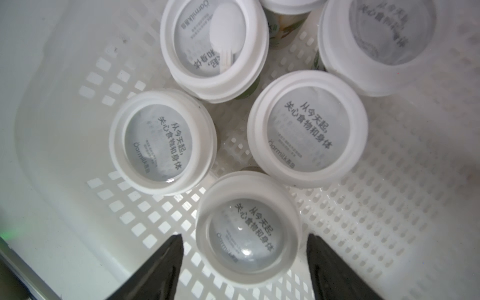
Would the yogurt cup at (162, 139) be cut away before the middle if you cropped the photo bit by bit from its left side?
yes
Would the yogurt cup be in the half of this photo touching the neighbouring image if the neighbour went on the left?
yes
